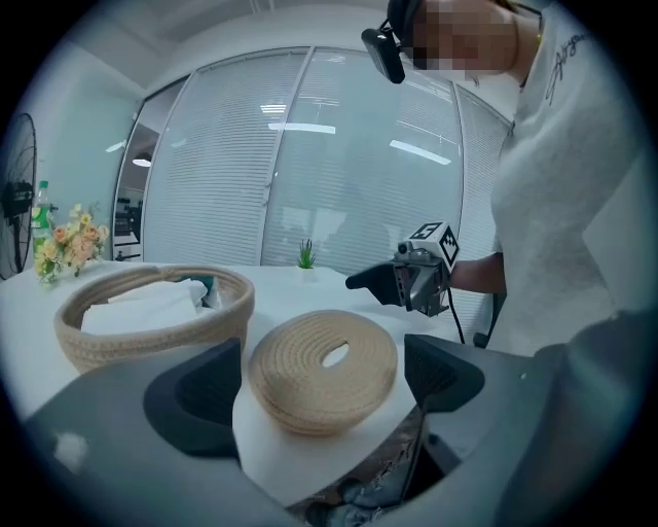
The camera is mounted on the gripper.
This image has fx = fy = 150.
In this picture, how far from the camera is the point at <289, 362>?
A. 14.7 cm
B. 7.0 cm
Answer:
A.
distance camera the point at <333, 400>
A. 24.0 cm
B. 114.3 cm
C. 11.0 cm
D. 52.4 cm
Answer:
C.
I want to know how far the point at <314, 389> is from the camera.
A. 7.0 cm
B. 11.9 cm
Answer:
B.
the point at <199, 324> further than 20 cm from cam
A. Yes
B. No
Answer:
B.
